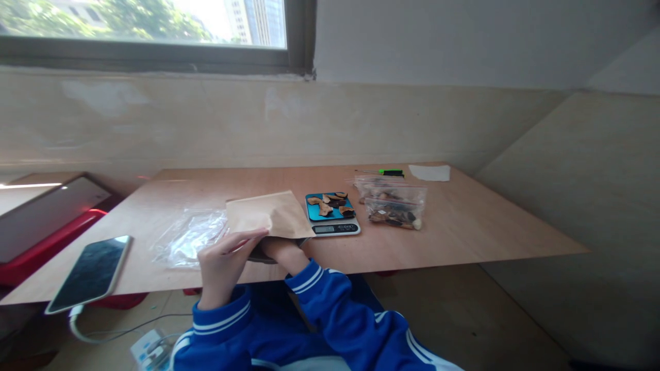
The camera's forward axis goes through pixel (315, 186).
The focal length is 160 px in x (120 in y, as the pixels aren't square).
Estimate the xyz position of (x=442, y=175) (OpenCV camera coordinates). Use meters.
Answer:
(0.508, -0.057, 0.657)

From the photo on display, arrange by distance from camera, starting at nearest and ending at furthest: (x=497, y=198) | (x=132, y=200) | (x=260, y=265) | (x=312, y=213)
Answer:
(x=260, y=265)
(x=312, y=213)
(x=132, y=200)
(x=497, y=198)

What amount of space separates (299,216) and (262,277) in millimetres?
177

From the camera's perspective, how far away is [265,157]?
660mm

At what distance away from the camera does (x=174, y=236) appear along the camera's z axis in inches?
15.51

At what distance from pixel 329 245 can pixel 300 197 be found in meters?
0.216

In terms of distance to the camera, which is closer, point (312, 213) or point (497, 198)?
point (312, 213)

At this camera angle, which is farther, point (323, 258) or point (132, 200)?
point (132, 200)

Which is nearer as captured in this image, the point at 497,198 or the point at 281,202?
the point at 281,202

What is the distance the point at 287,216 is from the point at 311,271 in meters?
0.135

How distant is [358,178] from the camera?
1.857 ft

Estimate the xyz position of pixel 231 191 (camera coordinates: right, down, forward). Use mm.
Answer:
(-287, 21, 563)

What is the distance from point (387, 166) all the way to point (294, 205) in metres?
0.513

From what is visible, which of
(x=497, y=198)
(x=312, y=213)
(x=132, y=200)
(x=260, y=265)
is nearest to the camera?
(x=260, y=265)

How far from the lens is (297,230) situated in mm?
317

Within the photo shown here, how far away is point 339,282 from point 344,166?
55.9cm

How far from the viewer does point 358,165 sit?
0.724 metres

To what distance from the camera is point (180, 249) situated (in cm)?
36.9

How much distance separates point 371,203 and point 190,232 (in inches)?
19.21

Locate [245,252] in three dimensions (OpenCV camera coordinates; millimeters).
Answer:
(-104, 131, 245)

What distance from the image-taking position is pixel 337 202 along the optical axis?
463mm

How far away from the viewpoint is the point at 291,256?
273mm

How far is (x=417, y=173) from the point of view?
68.0 cm
